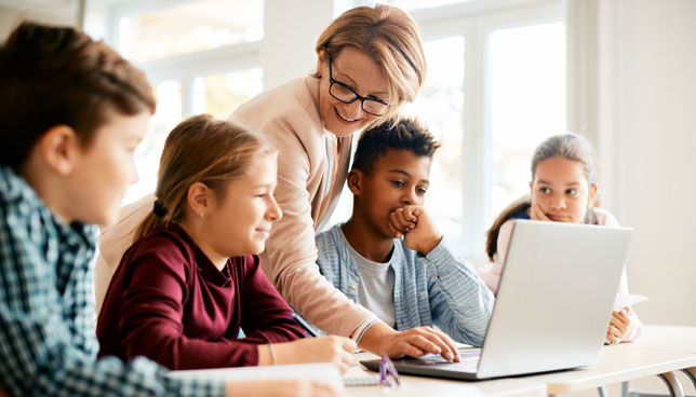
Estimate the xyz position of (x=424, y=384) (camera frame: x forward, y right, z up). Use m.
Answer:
(1.05, 0.12, -0.30)

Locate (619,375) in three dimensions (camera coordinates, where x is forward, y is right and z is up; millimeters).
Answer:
(1240, 509, -333)

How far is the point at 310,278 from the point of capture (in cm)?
139

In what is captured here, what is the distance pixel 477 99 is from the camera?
3.81m

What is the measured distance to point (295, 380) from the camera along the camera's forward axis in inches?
30.8

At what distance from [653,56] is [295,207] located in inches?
90.3

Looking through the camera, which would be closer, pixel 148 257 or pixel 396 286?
pixel 148 257

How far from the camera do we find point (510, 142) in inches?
150

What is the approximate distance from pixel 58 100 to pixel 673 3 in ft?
9.79

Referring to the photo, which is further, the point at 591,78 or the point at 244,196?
the point at 591,78

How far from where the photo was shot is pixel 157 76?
5457 millimetres

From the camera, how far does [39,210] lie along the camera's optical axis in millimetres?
761

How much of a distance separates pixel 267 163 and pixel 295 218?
21 cm

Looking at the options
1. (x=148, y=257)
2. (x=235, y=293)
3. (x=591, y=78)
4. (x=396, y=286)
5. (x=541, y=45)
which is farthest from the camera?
(x=541, y=45)

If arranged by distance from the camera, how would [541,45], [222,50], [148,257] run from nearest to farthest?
[148,257] < [541,45] < [222,50]

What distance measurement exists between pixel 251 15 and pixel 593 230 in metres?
4.23

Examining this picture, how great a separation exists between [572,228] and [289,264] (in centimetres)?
60

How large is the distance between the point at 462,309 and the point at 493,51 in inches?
100

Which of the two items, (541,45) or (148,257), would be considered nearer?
(148,257)

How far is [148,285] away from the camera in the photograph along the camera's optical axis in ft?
3.44

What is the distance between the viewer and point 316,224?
72.1 inches

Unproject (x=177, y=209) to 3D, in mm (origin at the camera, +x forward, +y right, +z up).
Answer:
(1232, -317, -21)

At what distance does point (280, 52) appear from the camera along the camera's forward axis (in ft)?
14.1
